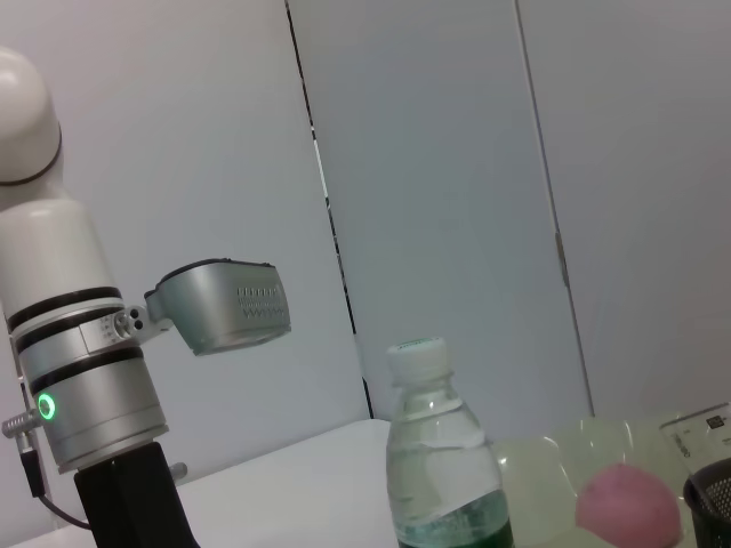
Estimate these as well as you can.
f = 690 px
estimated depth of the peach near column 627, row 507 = 44.4 centimeters.
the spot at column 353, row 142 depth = 84.8 centimeters.
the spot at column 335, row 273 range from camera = 94.2 centimeters.
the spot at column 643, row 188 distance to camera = 51.6 centimeters.
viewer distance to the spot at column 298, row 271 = 91.6 centimeters.
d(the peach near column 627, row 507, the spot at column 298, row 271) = 56.1 centimeters.
